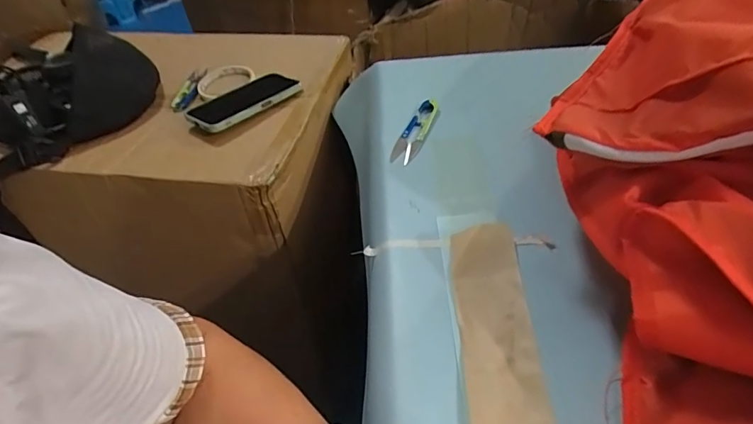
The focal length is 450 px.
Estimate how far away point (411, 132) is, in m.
0.53
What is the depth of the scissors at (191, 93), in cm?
69.0
